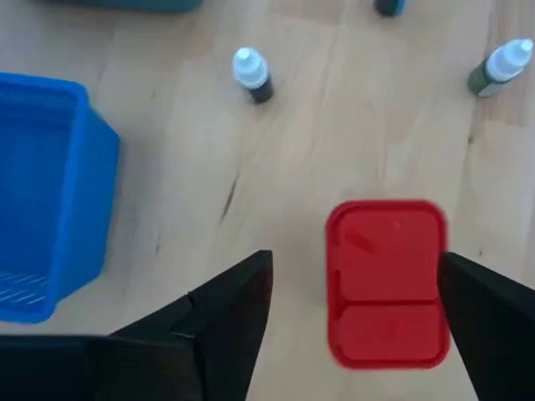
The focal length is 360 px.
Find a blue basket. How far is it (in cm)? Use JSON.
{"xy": [39, 143], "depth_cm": 22.3}
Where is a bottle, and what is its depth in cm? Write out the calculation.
Pixel: (504, 65)
Edges: (491, 55), (513, 79)
Apparent size = √((513 − 491)² + (79 − 55)²) = 33 px
Physical size ≈ 1.7 cm
Depth = focal length × physical size ÷ apparent size = 360 × 1.7 ÷ 33 = 18.5 cm
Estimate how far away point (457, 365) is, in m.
0.215
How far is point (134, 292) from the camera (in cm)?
21.9
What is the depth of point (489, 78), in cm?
20.2
